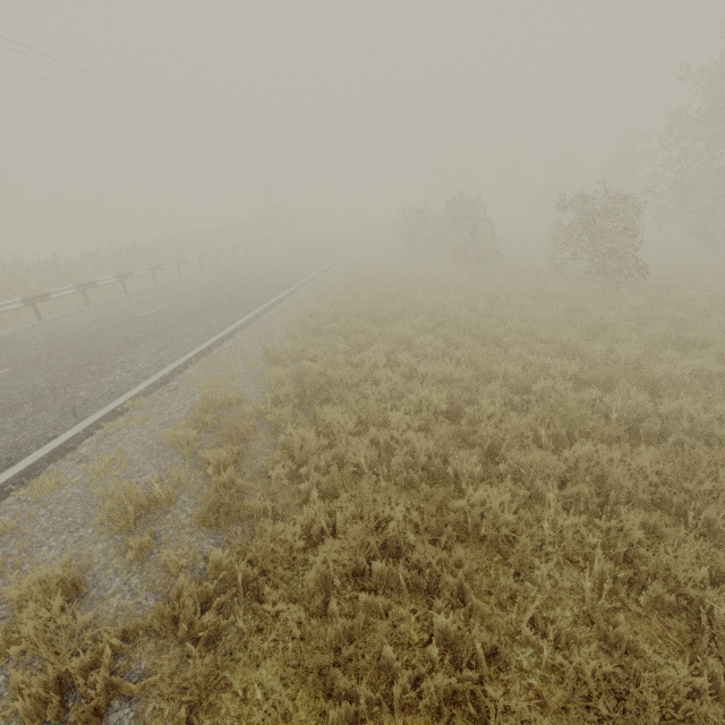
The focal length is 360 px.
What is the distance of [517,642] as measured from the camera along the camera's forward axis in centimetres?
327

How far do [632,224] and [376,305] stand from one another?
33.9 ft

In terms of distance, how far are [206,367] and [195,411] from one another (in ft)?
8.08

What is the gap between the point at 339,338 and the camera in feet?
31.0

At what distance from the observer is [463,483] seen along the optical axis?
476 cm

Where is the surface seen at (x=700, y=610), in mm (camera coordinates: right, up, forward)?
(3143, -2300, 3369)

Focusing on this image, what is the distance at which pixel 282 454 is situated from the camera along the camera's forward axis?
5305 millimetres

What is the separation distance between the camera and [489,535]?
3.97 meters

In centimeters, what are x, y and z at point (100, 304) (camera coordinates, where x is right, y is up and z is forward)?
(-1034, 230, 1429)

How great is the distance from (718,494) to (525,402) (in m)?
2.73

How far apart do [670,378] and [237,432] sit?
28.4 feet

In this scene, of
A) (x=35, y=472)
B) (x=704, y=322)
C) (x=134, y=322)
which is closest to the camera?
(x=35, y=472)

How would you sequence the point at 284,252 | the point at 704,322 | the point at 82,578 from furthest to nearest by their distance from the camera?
the point at 284,252
the point at 704,322
the point at 82,578

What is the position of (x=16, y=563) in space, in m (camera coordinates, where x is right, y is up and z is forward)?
(-3.74, -2.17, 3.92)

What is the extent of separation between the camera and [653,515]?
13.8 feet

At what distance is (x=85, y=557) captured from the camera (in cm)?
403

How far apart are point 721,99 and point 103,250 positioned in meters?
32.4

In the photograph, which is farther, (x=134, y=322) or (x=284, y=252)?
(x=284, y=252)

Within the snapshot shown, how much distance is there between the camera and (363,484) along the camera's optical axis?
4.35 meters

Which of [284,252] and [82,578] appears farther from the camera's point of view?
[284,252]

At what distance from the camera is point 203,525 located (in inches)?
165

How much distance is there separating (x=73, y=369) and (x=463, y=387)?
28.2 feet

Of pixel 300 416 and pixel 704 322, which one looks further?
pixel 704 322
